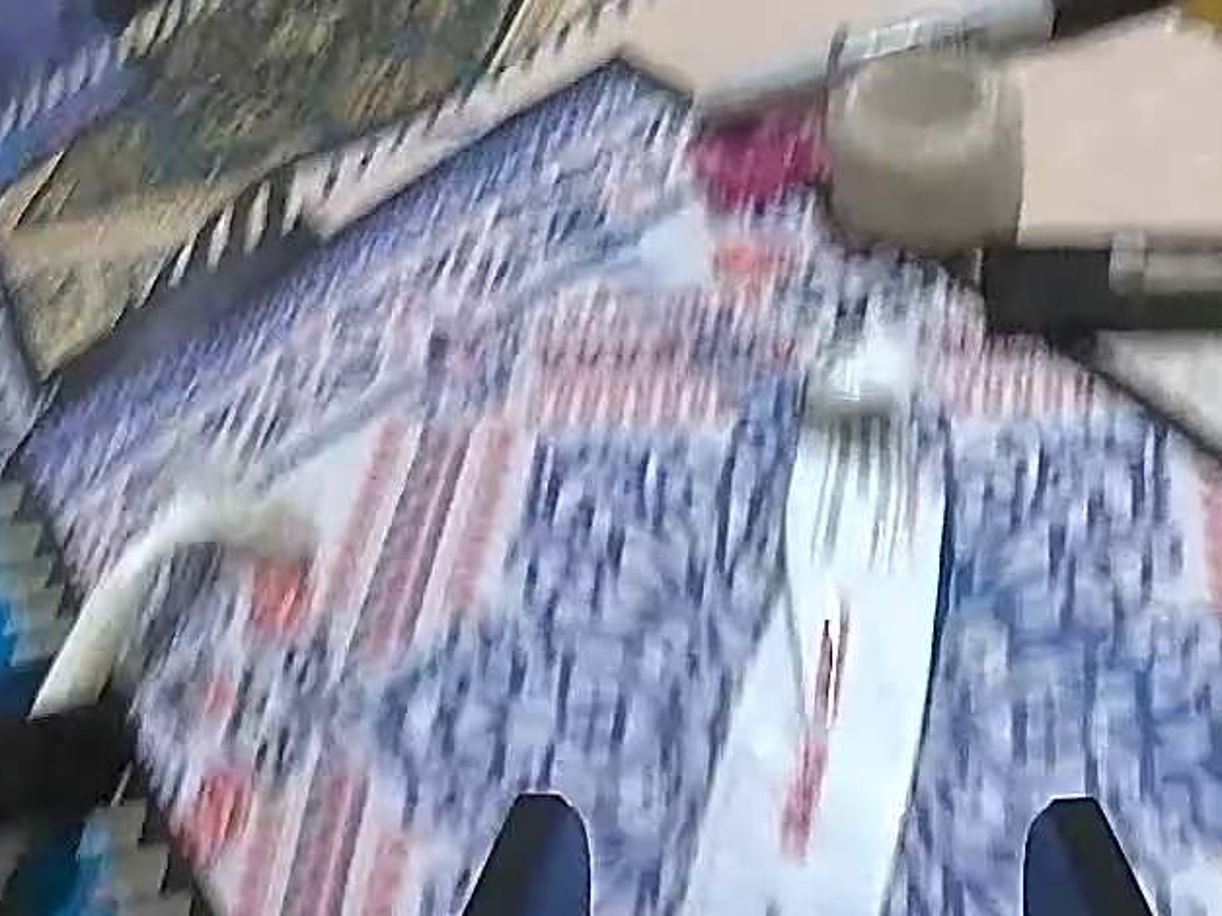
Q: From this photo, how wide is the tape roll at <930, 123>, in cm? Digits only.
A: 3.5
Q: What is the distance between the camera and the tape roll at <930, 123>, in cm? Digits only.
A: 21.1
